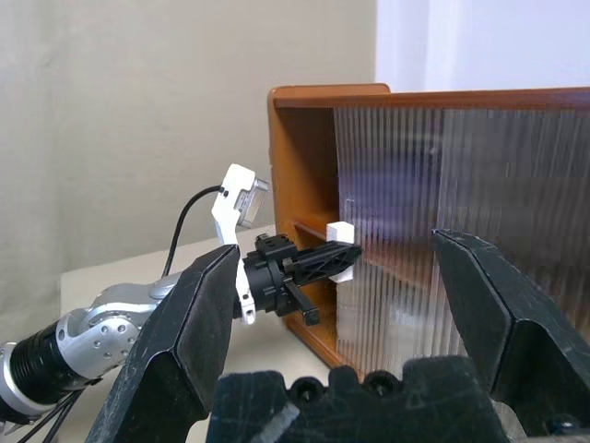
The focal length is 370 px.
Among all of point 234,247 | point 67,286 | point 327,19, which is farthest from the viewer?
point 327,19

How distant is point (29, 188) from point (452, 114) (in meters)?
0.736

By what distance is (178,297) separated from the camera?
0.080 meters

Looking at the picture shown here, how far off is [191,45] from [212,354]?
790mm

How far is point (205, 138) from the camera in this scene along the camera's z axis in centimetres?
80.6

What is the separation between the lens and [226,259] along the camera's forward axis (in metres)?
0.101

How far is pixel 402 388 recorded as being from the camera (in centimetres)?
6.0

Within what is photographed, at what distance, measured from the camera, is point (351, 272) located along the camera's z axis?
0.341 meters

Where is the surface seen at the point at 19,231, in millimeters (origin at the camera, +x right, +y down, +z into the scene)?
(-511, 13, 677)

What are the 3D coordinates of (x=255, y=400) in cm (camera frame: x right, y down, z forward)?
(-0.6, 2.9, 6.0)

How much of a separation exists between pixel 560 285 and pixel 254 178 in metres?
0.221

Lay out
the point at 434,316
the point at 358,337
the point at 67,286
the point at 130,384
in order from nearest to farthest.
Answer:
the point at 130,384
the point at 434,316
the point at 358,337
the point at 67,286

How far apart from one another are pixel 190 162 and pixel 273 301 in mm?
585

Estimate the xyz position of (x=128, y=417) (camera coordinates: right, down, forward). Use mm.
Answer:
(-27, 32, 59)

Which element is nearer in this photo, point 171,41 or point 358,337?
point 358,337

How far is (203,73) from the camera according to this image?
763 millimetres

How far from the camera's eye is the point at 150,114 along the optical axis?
74.0 centimetres

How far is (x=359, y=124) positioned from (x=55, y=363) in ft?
0.973

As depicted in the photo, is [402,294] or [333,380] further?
[402,294]

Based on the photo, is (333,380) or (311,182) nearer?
(333,380)

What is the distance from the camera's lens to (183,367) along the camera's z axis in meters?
0.070

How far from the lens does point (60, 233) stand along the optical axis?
0.719 metres

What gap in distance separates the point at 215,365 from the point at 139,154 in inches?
29.60
